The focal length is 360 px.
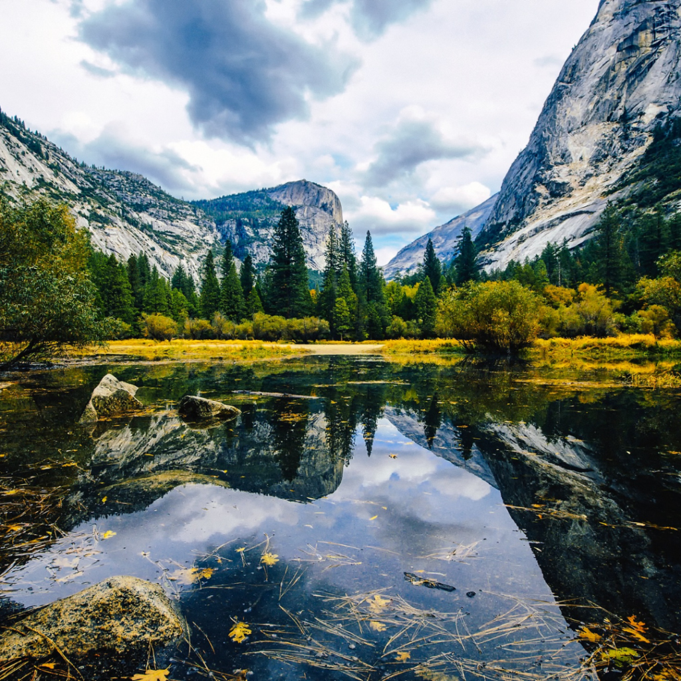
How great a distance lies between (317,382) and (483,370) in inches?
420

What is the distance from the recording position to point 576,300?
54062 millimetres

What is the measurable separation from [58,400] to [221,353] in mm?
22145

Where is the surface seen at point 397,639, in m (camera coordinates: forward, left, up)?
(2.65, -0.42, -2.19)

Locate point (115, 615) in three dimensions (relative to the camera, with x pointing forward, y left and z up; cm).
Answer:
(262, 163, -199)

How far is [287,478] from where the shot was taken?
5938mm

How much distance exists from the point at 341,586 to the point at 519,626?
146 centimetres

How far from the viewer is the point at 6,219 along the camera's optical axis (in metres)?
13.5

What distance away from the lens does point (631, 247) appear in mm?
73438

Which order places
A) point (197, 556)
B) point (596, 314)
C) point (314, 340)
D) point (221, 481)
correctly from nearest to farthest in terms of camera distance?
point (197, 556)
point (221, 481)
point (596, 314)
point (314, 340)

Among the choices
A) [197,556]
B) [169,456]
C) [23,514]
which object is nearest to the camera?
[197,556]

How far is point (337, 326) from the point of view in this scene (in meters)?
58.6

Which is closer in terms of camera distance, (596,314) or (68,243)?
(68,243)

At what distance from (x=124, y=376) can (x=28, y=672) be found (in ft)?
62.1

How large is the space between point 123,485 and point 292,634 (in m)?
4.13

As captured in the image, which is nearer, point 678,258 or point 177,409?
point 177,409

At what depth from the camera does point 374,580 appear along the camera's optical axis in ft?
11.1

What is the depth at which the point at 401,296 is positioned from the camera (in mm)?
72688

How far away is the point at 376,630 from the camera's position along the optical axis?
108 inches

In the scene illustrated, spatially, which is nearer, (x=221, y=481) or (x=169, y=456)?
(x=221, y=481)

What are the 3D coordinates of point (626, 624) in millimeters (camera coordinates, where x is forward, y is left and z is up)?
(2789, -2203, -2188)

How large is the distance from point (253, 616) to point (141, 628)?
2.64ft

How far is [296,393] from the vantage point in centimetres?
1412
